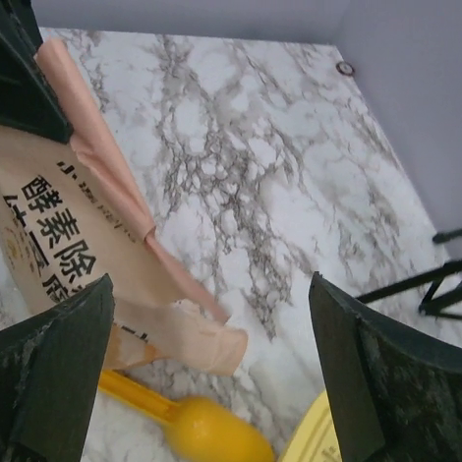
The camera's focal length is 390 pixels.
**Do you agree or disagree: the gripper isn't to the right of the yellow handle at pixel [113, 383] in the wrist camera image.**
Disagree

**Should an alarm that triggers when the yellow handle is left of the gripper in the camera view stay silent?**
No

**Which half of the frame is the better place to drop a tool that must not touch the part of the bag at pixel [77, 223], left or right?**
Right

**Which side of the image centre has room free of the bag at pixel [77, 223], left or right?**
Right

